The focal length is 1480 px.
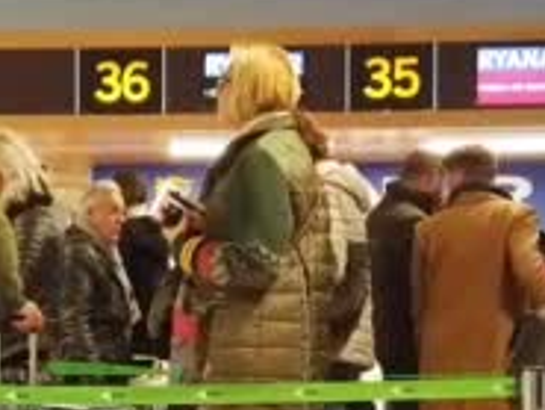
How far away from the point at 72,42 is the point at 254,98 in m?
4.84

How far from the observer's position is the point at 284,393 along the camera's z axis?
3295 mm

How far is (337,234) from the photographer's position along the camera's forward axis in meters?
3.73

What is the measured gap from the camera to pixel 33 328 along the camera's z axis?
4256 mm

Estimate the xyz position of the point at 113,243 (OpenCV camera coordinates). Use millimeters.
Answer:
(-630, 150, 5840)

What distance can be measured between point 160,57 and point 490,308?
12.2 feet

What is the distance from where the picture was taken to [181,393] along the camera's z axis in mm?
3292

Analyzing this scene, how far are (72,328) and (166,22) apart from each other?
393 centimetres

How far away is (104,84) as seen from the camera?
8156 mm

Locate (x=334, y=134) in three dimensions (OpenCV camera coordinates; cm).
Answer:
(34, -39, 841)

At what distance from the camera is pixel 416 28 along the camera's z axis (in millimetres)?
8296

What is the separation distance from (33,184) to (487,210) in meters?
1.47

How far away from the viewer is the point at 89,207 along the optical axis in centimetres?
579

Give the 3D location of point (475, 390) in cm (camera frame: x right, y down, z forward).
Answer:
(45, 42, 335)

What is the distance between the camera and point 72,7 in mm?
8707

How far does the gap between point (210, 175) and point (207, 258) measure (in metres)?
0.22

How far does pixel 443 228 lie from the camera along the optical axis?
498 centimetres
